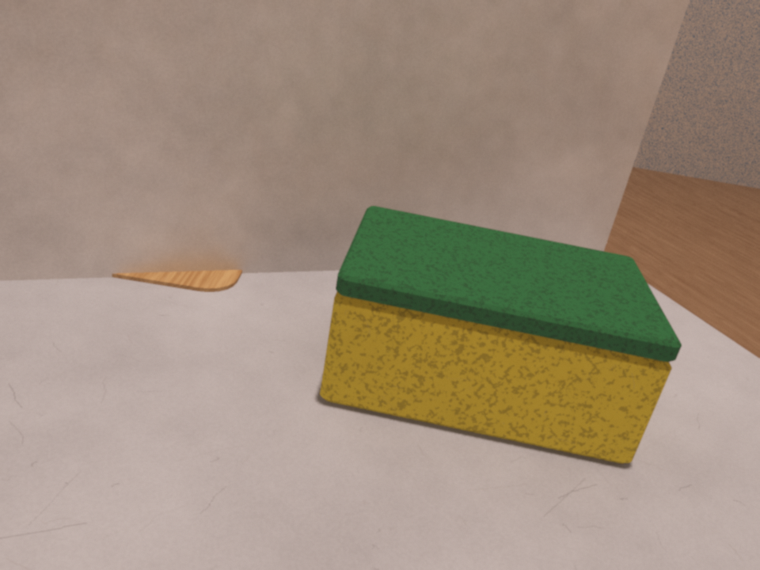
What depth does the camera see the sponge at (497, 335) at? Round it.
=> About 17 centimetres.
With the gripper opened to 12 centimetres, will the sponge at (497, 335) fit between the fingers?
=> yes
